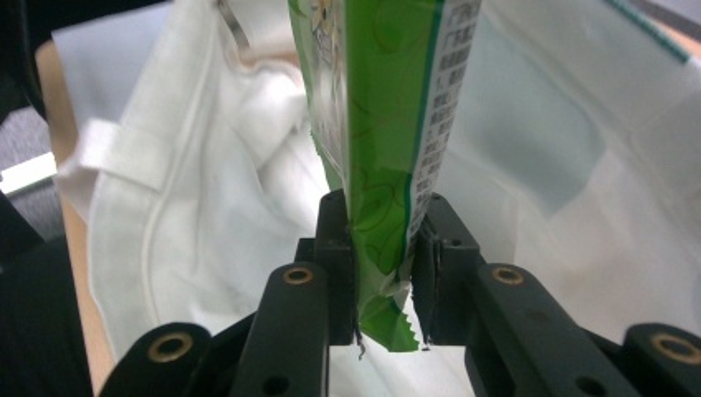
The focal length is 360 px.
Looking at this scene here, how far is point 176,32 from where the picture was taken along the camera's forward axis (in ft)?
0.623

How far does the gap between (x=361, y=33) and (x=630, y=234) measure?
0.449ft

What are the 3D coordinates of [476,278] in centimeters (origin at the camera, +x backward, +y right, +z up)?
(-7.2, 2.6, -1.6)

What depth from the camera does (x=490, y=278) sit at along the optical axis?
0.071 metres

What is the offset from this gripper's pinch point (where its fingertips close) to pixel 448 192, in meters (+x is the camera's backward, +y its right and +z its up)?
(-0.141, 0.061, 0.011)

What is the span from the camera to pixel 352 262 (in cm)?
8.0

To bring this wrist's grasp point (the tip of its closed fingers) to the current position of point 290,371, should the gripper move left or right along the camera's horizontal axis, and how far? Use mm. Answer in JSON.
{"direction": "left", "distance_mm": 17}

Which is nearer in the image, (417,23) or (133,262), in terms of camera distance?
(417,23)

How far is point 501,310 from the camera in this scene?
61 millimetres

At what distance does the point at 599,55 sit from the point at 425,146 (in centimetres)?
9.9

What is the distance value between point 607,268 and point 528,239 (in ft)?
0.167

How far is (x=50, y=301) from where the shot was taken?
1.047 ft

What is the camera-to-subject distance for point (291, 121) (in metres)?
0.250

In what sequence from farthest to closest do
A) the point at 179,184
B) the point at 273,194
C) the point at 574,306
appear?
1. the point at 273,194
2. the point at 179,184
3. the point at 574,306

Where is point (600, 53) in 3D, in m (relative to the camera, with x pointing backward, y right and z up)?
(-0.120, 0.085, 0.049)

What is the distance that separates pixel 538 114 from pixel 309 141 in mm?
168

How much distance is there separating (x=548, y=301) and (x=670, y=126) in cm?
8.0

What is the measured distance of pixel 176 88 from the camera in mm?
189

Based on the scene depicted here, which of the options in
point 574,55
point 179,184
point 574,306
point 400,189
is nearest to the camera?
point 400,189

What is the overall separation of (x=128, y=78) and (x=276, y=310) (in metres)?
0.369

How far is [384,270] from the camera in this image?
0.280 ft

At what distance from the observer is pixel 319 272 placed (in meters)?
0.074

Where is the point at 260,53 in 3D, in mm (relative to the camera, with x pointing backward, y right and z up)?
(-250, -62, 101)

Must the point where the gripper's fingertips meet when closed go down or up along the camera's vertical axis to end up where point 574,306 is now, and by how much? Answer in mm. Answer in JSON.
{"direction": "down", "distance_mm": 42}

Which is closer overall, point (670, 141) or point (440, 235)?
point (440, 235)

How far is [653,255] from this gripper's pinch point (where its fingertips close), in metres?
0.096

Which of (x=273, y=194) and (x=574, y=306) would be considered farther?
(x=273, y=194)
